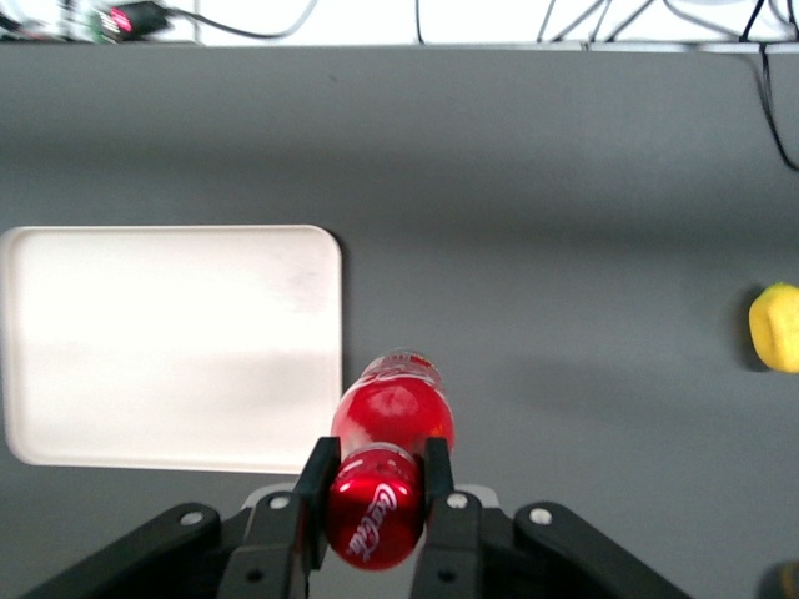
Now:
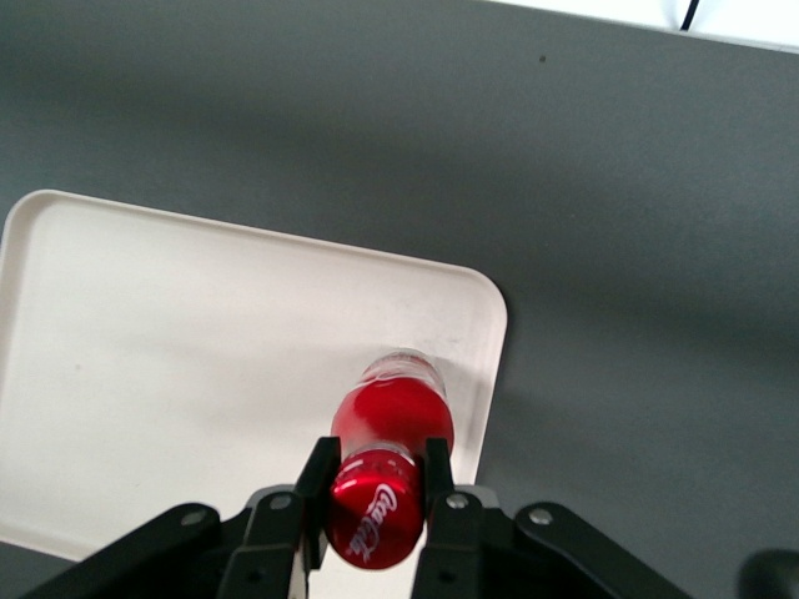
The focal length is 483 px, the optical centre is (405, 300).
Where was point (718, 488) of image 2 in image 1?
[490, 333]
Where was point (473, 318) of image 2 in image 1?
[320, 257]
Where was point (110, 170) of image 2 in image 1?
[63, 205]
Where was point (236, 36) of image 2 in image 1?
[128, 99]
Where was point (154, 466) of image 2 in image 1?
[137, 394]
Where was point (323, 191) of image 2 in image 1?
[208, 193]
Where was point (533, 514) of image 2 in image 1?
on the gripper
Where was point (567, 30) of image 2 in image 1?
[343, 57]
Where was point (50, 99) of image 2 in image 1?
[10, 164]
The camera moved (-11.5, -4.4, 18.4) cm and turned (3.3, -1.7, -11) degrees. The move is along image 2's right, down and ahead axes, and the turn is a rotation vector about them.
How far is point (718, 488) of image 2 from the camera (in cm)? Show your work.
Same point in image 1: (490, 333)
Lens distortion: small
With the camera's turn undone = (490, 333) rotated by (-3.3, 1.7, 11) degrees = (495, 378)
Parallax in x = 495 - 718 = -223 px
Pixels from centre = 495 - 405 = 90 px
Depth = (focal length * move right - pixels from centre * move ahead) / parallax = (483 * (-11.5) - 90 * 18.4) / (-223) = (-5554.5 - 1656) / (-223) = -7210.5 / (-223) = 32.3 cm
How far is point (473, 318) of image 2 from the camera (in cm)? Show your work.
Same point in image 1: (320, 257)
Lens distortion: small
With the camera's turn undone = (320, 257) rotated by (-3.3, 1.7, 11) degrees = (342, 271)
Parallax in x = 342 - 473 = -131 px
Pixels from centre = 342 - 405 = -63 px
Depth = (focal length * move right - pixels from centre * move ahead) / parallax = (483 * (-11.5) - (-63) * 18.4) / (-131) = (-5554.5 - (-1159.2)) / (-131) = -4395.3 / (-131) = 33.6 cm
